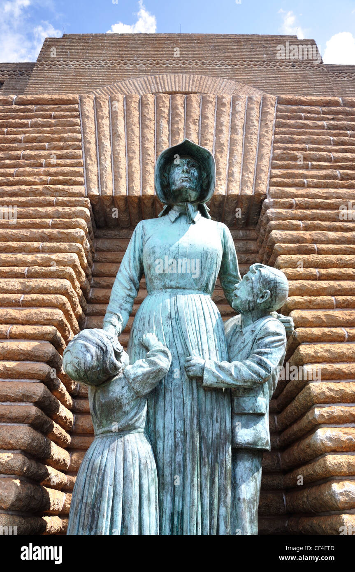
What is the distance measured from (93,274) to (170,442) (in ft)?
8.57

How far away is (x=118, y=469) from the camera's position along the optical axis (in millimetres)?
2383

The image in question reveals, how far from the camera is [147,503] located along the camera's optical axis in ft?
7.82

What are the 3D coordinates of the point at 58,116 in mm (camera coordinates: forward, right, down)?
(5141, -1327, -1893)

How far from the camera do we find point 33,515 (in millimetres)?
3312

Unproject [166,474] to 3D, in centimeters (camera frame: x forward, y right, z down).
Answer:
(254, -6, 104)

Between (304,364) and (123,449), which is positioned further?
(304,364)

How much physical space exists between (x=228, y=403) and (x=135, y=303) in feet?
7.22

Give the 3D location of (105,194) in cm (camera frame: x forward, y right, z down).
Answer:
(466, -73, -93)

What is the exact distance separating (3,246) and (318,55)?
27.5ft

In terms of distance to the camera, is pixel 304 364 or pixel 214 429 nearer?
pixel 214 429

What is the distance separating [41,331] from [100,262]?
53.5 inches

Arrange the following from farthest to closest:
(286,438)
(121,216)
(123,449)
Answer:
(121,216)
(286,438)
(123,449)

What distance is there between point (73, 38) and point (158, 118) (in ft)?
20.6

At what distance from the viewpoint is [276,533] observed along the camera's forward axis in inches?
145

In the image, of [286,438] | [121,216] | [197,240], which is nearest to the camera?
[197,240]

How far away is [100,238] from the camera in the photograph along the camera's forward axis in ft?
16.8

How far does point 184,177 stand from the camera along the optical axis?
338 cm

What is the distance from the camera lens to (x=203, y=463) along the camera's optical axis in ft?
8.41

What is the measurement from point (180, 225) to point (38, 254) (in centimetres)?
163

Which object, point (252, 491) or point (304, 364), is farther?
point (304, 364)

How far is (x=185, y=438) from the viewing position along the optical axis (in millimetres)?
2605

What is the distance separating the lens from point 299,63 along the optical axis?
958cm
